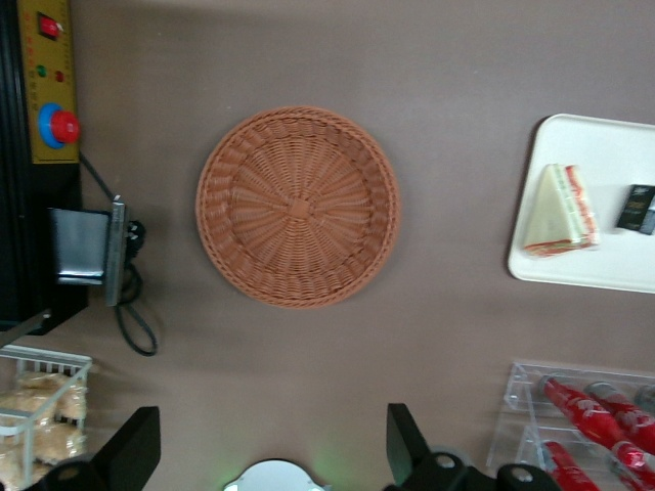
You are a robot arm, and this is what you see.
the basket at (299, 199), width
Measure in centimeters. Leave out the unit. 29.4
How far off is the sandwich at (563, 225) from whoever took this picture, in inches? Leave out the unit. 22.0
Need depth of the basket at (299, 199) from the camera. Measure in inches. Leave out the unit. 24.0
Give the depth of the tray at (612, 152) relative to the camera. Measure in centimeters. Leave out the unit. 61.9
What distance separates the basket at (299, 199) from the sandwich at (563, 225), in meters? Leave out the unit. 0.383
